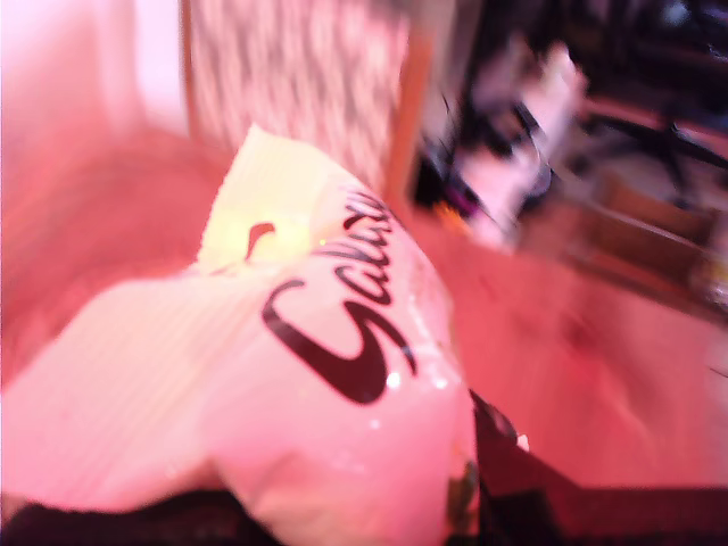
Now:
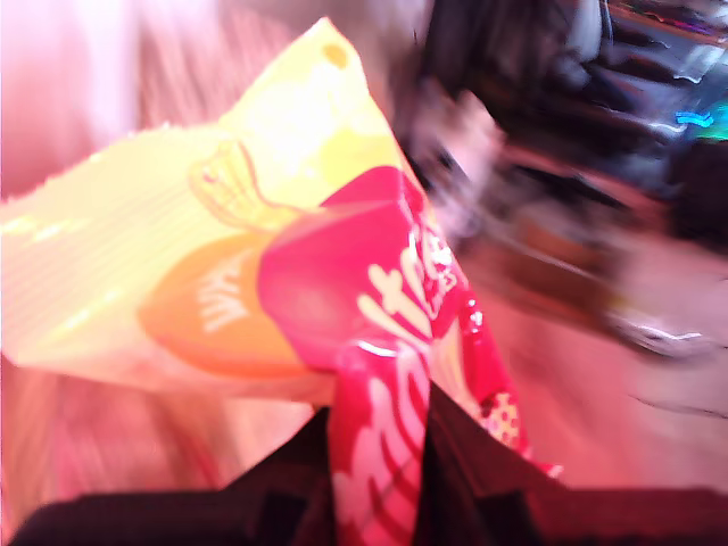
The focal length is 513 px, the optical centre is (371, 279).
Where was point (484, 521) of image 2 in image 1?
on the gripper
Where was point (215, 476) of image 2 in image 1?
hidden
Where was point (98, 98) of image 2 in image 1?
[165, 31]
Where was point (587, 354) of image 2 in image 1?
[661, 329]
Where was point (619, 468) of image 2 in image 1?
[682, 455]
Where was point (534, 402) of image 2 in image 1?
[592, 375]
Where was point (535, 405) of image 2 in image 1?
[592, 378]
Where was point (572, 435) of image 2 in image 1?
[632, 414]
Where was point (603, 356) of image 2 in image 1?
[680, 333]
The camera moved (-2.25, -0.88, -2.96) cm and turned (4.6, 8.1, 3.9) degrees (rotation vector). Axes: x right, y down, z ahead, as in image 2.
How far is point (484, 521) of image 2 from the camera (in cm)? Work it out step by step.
Same point in image 1: it moves with the camera, so can't triangulate
Depth ≈ 7.2 cm
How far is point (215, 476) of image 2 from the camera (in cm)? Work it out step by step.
Same point in image 1: hidden, so can't triangulate
Depth ≈ 38.4 cm
